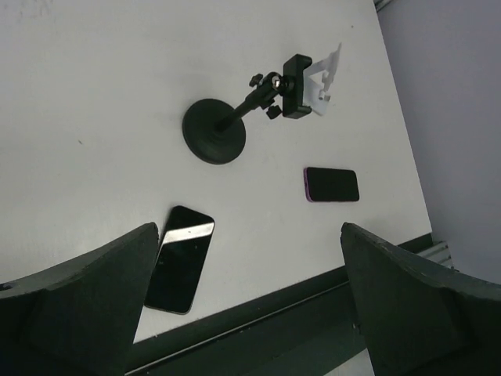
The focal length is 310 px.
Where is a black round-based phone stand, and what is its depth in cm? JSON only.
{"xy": [216, 148], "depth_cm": 49.4}
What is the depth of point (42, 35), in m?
0.40
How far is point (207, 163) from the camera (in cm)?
49.6
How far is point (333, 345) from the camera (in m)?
0.57
